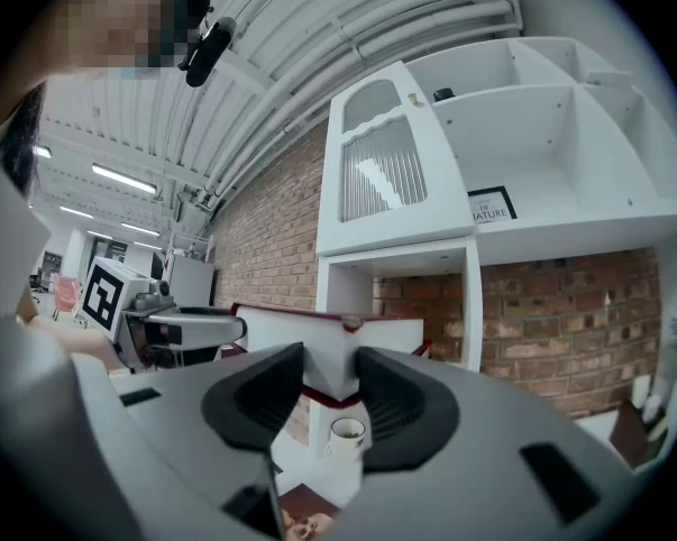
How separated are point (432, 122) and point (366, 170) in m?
0.168

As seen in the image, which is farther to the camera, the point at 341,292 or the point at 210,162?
the point at 210,162

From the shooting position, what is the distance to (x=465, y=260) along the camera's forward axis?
23.3 cm

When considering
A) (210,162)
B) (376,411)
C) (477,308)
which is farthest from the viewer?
(210,162)

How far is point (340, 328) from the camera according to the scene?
10.0 centimetres

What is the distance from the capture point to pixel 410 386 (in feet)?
0.203

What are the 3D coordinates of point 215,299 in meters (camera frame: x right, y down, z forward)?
(-1.504, 0.358, 1.795)

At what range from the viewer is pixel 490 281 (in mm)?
389

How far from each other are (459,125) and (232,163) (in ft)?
8.212

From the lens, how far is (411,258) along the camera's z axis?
28.6 cm

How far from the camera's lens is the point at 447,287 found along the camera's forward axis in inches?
18.23

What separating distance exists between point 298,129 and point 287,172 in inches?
15.90

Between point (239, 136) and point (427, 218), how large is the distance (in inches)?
68.09

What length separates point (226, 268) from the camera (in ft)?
5.505

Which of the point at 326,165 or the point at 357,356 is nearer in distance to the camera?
the point at 357,356

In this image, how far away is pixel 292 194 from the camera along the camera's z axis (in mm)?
1085

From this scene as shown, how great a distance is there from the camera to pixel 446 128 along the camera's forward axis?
0.995 feet

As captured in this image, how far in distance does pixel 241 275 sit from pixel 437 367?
5.127 feet

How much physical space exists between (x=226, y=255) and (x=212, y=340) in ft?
6.623

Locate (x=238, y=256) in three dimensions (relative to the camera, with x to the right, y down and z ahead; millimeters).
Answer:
(-957, -131, 1487)

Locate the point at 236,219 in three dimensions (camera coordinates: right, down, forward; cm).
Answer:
(-120.0, -59.7, 177.0)

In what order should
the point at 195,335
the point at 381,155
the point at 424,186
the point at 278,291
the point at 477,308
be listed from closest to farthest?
the point at 195,335, the point at 477,308, the point at 424,186, the point at 381,155, the point at 278,291

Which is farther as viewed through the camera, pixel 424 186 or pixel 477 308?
pixel 424 186
